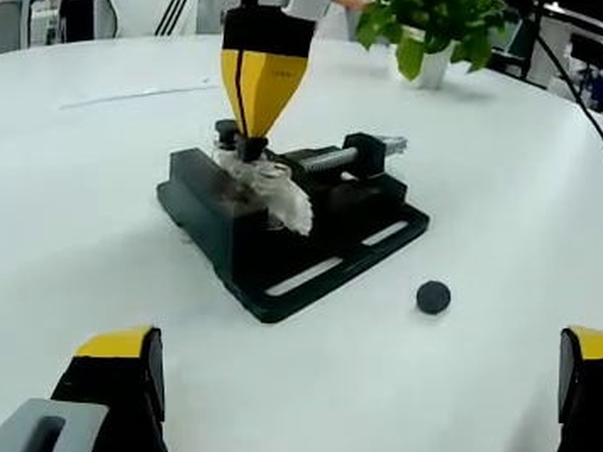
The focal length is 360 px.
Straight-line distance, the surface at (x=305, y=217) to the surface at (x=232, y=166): 4.9 cm.
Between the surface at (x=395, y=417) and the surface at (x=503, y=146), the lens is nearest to the surface at (x=395, y=417).
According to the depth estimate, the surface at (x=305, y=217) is 18.3 cm from the camera.
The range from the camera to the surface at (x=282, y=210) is 18.3 cm.
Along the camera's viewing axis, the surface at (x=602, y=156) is 54.8 cm out.
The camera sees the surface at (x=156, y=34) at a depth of 91.6 cm.
